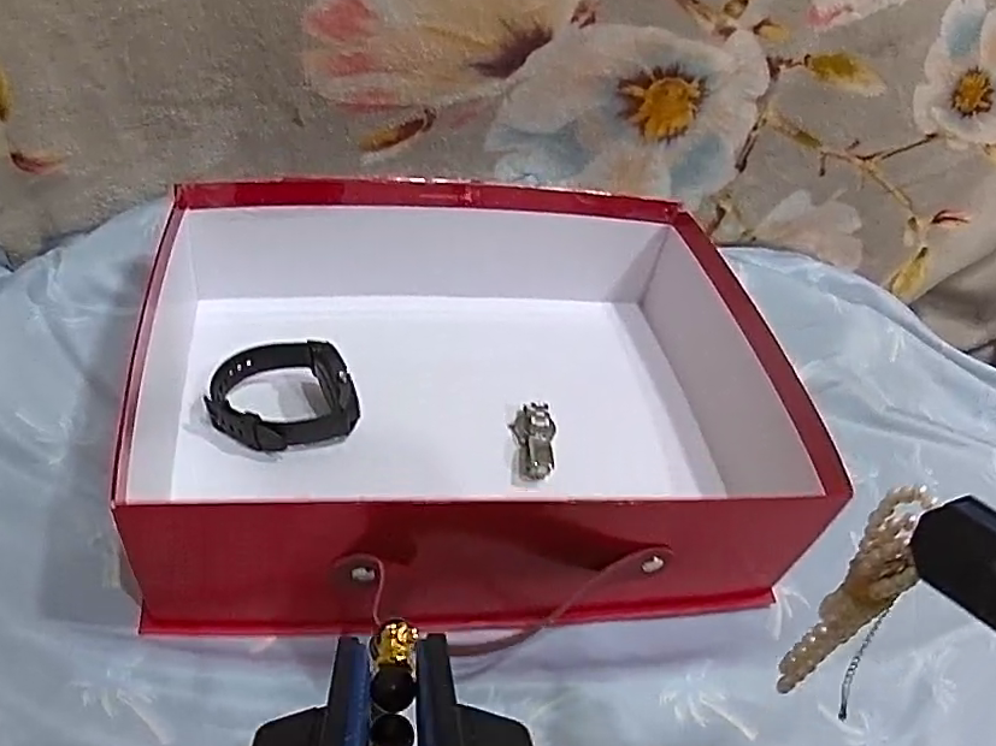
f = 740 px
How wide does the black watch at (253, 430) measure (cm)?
8 cm.
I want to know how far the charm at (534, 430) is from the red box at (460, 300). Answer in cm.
13 cm.
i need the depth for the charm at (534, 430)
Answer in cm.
41 cm.
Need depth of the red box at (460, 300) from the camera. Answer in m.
0.49 m.
